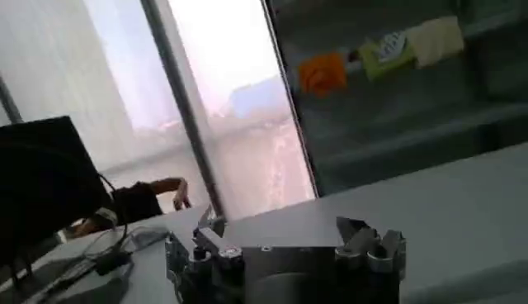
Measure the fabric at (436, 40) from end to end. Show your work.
Physical size ~ 18.8 cm
Opposite edges: (413, 48), (460, 32)
Size in the image = sqrt((460 - 413)**2 + (48 - 32)**2) = 50 px
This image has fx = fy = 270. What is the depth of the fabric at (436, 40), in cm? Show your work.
Depth = focal length * physical size / size in the image = 270 * 18.8 / 50 = 101.5 cm
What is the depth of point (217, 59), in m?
1.705
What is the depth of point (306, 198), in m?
1.830
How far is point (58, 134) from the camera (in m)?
0.839
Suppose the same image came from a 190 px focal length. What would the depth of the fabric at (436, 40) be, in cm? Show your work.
Depth = focal length * physical size / size in the image = 190 * 18.8 / 50 = 71.4 cm
